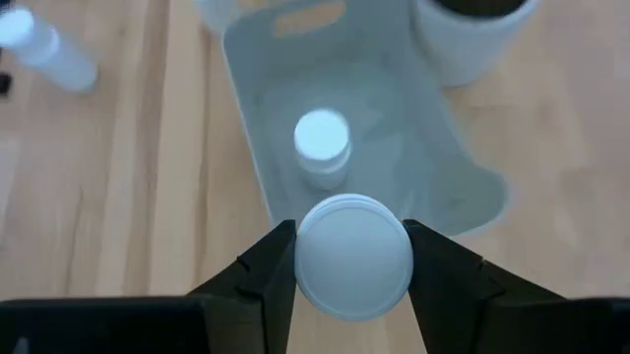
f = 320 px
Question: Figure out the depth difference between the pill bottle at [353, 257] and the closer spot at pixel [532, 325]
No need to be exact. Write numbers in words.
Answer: two inches

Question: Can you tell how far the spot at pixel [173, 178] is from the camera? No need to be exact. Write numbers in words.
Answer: eleven inches

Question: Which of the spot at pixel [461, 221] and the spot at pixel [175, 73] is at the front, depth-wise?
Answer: the spot at pixel [461, 221]

